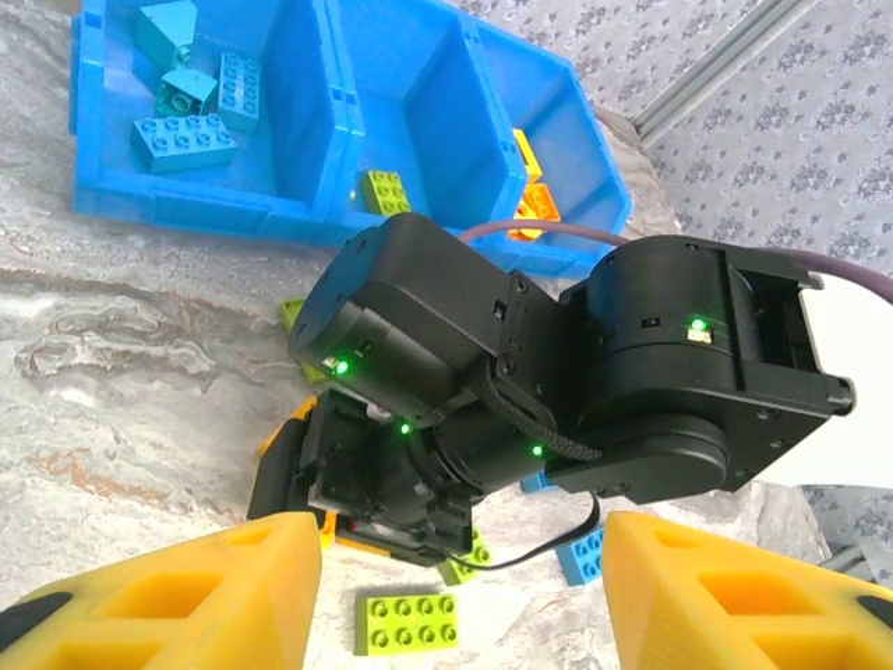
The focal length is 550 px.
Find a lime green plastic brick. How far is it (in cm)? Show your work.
Pixel: (401, 624)
Edge pixels: (356, 627), (457, 622)
Size in the image = √((457 − 356)² + (627 − 622)²) = 101 px
True size ≈ 6.6 cm
Distance = focal length × true size / size in the image = 550 × 6.6 / 101 = 35.9 cm
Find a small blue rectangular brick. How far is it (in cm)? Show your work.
Pixel: (190, 143)
Edge pixels: (181, 119), (185, 169)
Size in the image = √((185 − 181)² + (169 − 119)²) = 50 px
True size ≈ 3.6 cm
Distance = focal length × true size / size in the image = 550 × 3.6 / 50 = 39.6 cm
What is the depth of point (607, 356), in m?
0.18
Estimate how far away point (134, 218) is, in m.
0.35
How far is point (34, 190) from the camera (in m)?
0.35
